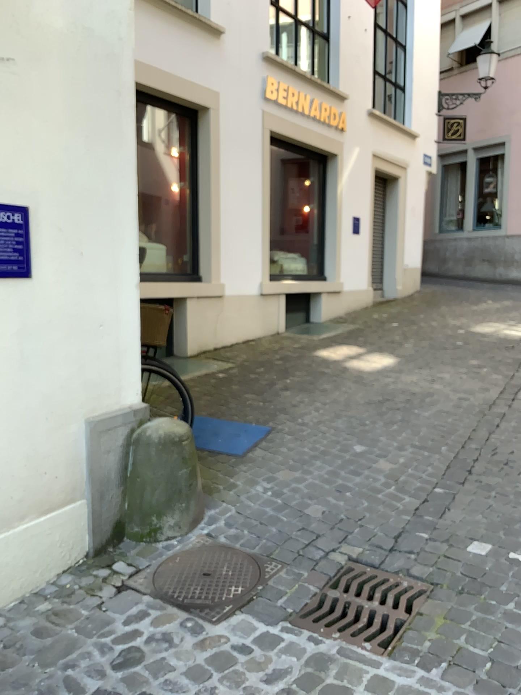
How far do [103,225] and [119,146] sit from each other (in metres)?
0.36

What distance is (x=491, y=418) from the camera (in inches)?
174

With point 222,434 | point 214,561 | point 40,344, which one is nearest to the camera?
point 40,344

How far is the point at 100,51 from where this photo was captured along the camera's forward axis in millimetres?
2553

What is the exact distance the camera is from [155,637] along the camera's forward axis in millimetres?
2133

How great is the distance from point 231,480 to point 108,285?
4.60 ft

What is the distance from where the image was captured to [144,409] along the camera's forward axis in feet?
9.81

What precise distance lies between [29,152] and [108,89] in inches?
21.2

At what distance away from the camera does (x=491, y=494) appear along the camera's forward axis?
3.18m

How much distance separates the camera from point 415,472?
3.49 meters

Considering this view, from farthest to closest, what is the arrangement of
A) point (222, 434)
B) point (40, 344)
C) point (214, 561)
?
point (222, 434), point (214, 561), point (40, 344)

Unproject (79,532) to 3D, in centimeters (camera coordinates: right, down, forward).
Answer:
(-83, 85, 265)

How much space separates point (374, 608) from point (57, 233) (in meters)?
1.98

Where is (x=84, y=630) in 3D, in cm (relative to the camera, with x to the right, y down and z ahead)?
(-66, 106, 218)

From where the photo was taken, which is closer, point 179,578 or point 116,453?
point 179,578

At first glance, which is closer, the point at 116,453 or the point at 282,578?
the point at 282,578

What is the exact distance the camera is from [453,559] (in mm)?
2584

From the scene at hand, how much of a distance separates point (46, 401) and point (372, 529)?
165cm

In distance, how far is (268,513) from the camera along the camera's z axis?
3066 millimetres

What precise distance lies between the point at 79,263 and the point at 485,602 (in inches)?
85.6

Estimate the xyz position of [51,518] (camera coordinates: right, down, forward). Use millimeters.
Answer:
(-904, 745, 2510)

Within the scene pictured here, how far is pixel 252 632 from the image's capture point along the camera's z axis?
85.0 inches

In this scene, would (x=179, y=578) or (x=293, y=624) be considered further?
(x=179, y=578)
